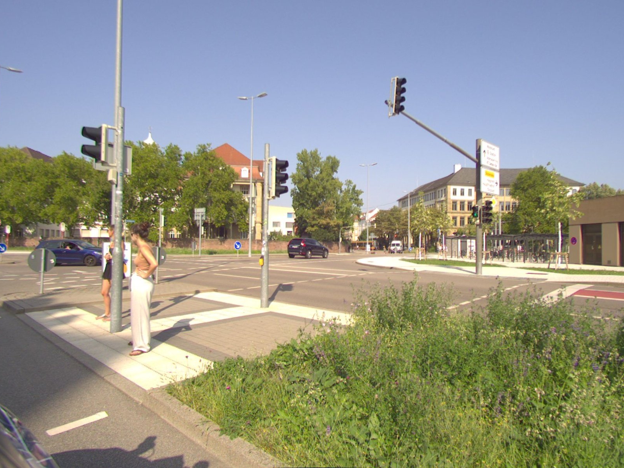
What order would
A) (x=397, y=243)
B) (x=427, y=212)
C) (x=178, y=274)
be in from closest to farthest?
(x=178, y=274) < (x=427, y=212) < (x=397, y=243)

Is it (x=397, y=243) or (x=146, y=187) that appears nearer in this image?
(x=146, y=187)

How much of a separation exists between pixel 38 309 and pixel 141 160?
6470 cm

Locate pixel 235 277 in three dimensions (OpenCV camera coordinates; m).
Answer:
(-3.01, 1.67, 15.34)

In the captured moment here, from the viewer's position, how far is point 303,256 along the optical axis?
30847mm

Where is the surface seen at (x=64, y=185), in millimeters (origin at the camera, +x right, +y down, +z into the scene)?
(-44034, -8327, 70177)

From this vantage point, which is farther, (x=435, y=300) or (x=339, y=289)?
(x=339, y=289)

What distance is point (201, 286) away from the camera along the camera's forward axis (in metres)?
11.4

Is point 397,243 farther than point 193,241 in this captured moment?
Yes

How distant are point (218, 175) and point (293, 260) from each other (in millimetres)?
41260

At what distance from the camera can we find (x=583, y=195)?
20.4 m

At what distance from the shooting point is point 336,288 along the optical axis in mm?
11812

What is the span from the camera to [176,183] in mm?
66497

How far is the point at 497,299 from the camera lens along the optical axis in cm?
930

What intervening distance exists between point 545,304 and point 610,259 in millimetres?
22014

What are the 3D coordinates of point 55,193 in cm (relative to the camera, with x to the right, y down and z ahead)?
(-4935, -762, 7608)

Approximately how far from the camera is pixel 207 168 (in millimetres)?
68432

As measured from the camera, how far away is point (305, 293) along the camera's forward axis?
35.7 ft

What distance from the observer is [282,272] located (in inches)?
695

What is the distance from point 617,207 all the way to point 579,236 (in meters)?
3.65

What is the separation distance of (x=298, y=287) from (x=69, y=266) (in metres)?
17.2

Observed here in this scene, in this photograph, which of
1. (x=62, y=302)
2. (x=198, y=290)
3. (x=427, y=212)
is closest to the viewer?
(x=62, y=302)

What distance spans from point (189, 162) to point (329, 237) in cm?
3023
